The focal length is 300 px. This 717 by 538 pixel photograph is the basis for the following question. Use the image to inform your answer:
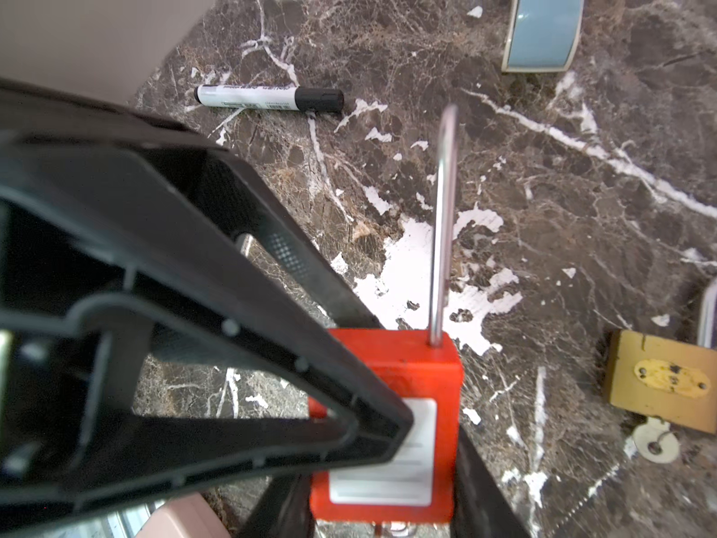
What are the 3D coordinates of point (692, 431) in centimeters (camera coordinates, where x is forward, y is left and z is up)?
(14.9, -18.1, -8.2)

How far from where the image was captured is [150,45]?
1.091 ft

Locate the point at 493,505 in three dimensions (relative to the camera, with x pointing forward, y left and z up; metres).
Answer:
(0.060, -0.028, -0.045)

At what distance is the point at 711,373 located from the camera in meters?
0.14

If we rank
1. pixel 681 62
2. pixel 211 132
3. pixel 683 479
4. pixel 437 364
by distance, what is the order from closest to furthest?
pixel 437 364
pixel 683 479
pixel 681 62
pixel 211 132

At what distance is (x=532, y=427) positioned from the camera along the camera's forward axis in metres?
0.17

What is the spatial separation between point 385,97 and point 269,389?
0.23m

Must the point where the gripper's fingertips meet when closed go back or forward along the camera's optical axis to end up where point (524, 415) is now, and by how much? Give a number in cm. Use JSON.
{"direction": "forward", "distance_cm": 8.3}

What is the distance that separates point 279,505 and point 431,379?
41 millimetres

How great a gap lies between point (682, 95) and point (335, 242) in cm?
23.7

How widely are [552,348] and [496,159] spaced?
12.1 cm

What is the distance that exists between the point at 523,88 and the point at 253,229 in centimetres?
21.0

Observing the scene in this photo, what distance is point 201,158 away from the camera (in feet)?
0.29

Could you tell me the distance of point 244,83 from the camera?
284mm

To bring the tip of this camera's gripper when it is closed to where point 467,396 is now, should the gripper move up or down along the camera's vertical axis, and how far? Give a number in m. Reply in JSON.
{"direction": "down", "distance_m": 0.026}

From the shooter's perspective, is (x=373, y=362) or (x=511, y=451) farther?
(x=511, y=451)

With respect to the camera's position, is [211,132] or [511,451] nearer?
[511,451]

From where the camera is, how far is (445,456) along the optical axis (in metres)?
0.07

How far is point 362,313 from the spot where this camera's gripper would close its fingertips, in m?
0.04

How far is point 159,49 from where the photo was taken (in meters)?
0.33

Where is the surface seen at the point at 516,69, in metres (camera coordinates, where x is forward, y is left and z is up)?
(0.190, -0.103, 0.121)

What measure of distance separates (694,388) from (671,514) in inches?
2.64

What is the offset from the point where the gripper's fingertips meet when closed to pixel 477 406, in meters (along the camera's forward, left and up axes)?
(0.093, -0.071, -0.031)

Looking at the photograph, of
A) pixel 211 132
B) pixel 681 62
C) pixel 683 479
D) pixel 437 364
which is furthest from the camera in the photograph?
pixel 211 132

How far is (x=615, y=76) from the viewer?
18.4 cm

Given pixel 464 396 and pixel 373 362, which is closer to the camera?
pixel 373 362

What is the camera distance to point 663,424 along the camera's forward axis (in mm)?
149
